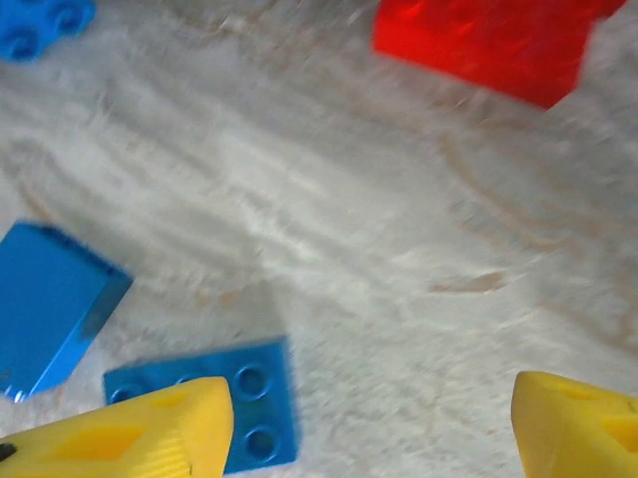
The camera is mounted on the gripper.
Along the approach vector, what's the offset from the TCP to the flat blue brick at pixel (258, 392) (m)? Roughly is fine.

0.02 metres along the approach axis.

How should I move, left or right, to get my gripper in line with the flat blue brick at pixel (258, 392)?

The flat blue brick at pixel (258, 392)? left.

